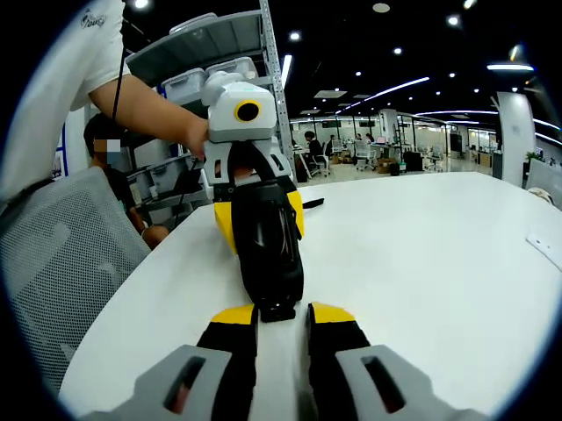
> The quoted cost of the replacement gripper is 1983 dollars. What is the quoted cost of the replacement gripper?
The quoted cost of the replacement gripper is 1983 dollars.
> Need the farther of pixel x=139, y=157 and pixel x=198, y=235 from the camera.
Pixel x=139, y=157.
> In this image, which is closer: pixel x=414, y=203 or the tape measure at x=268, y=238?
The tape measure at x=268, y=238.
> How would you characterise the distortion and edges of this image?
The image has a wide-angle, fisheye appearance, with dark curved borders at its corners.
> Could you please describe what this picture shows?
The picture shows a wide-angle view across a white table in an open-plan office, with a person's hand on a white, black and yellow device in front of the camera and gripper jaws at the bottom edge.
> What's the camera's distance to pixel x=407, y=89? Report lengths in cm.
348 cm.
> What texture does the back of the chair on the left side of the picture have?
The back of the chair has a mesh texture.
